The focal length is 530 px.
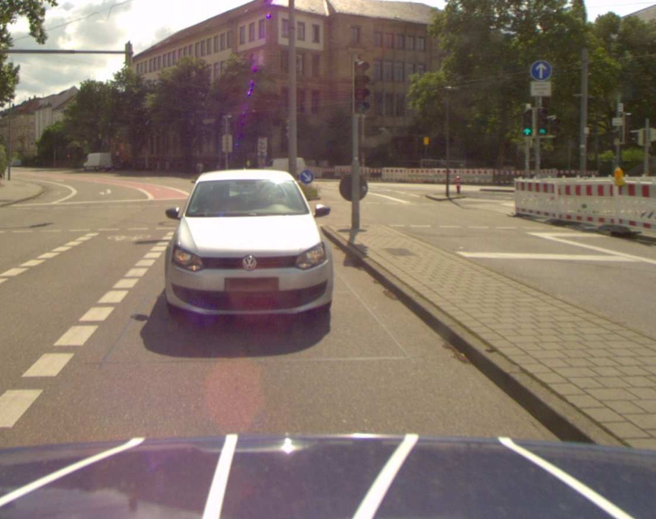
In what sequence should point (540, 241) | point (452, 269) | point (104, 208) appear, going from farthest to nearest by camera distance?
point (104, 208), point (540, 241), point (452, 269)

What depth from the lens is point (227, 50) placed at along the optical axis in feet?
213

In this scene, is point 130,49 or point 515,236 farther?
point 130,49

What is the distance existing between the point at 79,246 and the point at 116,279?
3.52 meters

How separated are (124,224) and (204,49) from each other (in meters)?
63.2

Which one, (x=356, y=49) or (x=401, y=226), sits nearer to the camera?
(x=401, y=226)

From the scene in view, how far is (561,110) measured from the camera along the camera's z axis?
49.5 metres

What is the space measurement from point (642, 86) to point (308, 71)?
33.0 m

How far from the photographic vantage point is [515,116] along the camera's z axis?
2184 inches

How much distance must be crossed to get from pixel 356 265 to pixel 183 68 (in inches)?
2421

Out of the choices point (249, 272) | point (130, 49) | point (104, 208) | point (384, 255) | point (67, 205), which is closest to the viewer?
point (249, 272)

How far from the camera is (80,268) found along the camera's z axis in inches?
322

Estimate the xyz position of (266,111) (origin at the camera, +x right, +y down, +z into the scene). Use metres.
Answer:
(-6.68, -15.47, 54.28)

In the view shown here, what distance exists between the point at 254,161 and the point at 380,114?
71.4ft

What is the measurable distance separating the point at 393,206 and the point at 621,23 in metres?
48.6

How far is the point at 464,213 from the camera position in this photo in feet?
59.6

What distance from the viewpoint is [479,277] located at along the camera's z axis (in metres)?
7.37

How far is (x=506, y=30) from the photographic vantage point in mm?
52678

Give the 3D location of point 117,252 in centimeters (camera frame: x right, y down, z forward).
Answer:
(-402, -10, 965)

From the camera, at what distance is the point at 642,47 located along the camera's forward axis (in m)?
53.7

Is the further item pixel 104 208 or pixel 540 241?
pixel 104 208

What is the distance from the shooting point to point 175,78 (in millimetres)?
60839

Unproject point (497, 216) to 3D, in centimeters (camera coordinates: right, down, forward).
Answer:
(493, -141, 1748)
